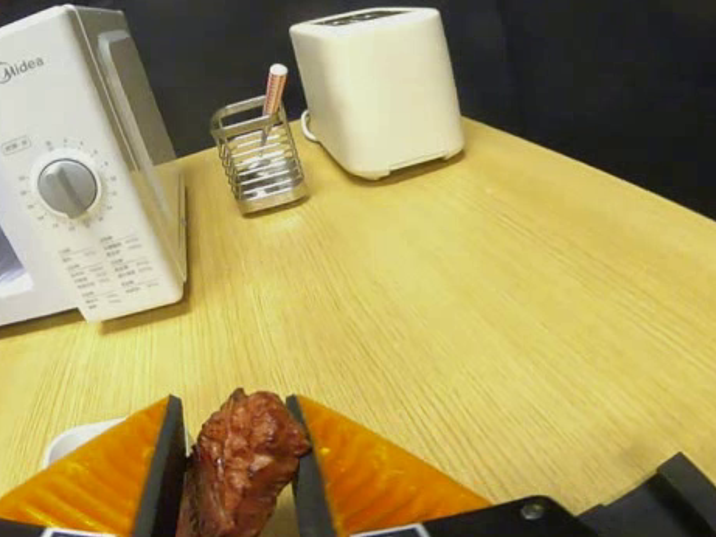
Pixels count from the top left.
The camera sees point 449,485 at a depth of 10.5 cm.
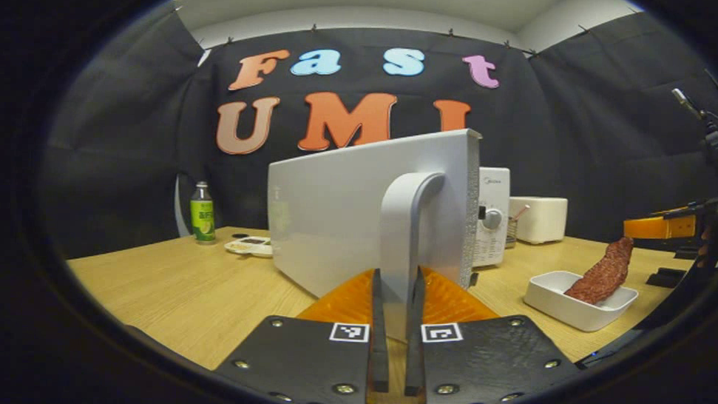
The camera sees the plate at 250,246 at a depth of 55.5 cm.
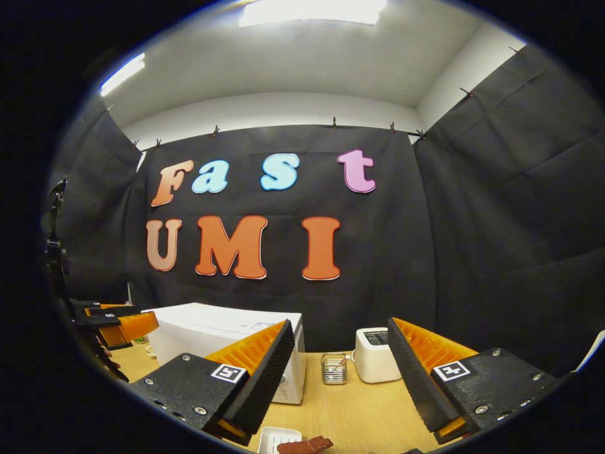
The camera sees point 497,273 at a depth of 43.2 cm.
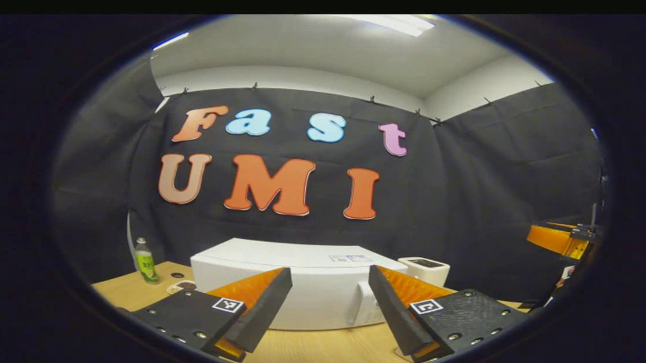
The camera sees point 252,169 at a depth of 69.9 cm.
